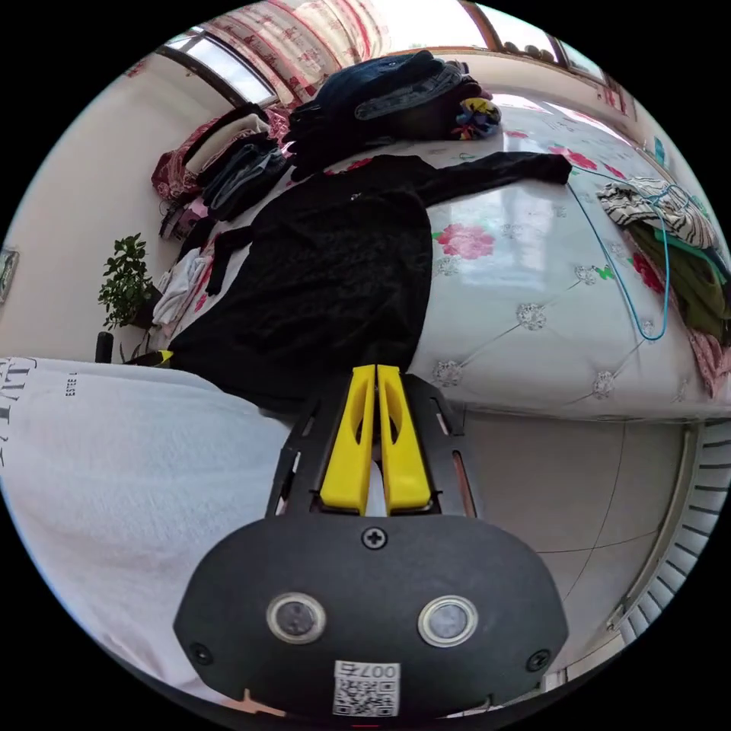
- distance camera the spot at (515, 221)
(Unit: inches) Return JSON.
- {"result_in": 9.6}
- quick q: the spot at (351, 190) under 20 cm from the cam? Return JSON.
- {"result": false}
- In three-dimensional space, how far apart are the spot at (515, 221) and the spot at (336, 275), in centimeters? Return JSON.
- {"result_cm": 32.1}
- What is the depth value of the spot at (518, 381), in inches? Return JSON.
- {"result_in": 8.5}
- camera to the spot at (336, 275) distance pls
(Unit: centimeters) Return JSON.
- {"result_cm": 34.5}
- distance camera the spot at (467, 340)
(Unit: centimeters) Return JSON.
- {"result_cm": 23.9}
